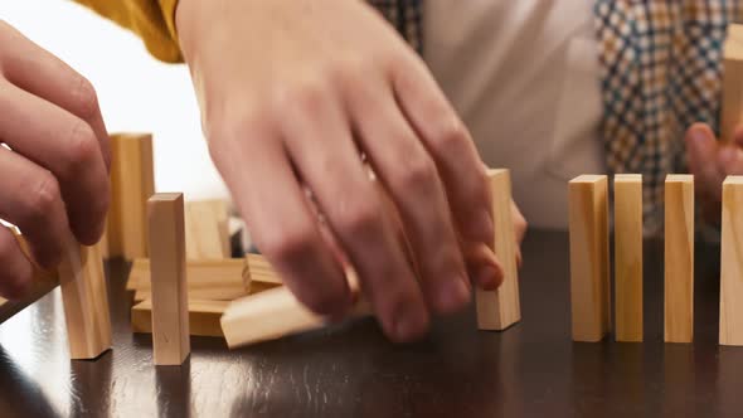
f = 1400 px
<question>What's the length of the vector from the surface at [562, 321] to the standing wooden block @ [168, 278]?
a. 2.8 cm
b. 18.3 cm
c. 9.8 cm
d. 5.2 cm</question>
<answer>b. 18.3 cm</answer>
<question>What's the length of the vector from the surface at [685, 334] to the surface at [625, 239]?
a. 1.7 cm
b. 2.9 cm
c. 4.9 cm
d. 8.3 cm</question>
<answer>c. 4.9 cm</answer>
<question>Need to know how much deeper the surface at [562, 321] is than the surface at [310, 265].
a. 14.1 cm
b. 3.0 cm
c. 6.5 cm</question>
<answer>a. 14.1 cm</answer>
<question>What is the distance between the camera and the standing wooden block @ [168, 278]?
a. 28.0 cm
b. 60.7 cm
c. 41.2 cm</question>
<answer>b. 60.7 cm</answer>
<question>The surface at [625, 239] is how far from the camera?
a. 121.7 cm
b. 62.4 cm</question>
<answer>b. 62.4 cm</answer>
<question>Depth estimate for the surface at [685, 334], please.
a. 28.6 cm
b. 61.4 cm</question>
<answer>b. 61.4 cm</answer>
